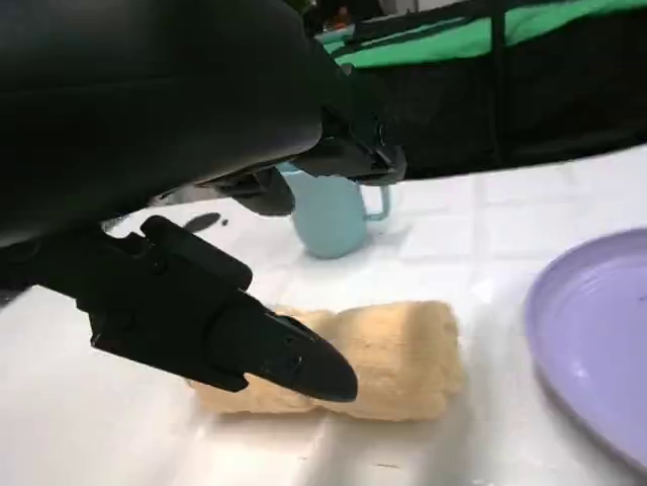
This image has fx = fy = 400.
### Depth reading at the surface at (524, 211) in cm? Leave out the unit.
38

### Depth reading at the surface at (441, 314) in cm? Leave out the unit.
22

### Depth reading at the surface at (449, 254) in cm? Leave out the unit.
35

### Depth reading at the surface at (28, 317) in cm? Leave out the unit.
51

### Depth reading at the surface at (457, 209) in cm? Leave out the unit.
42

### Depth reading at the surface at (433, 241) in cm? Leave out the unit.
38

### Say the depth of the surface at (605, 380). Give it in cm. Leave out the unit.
20

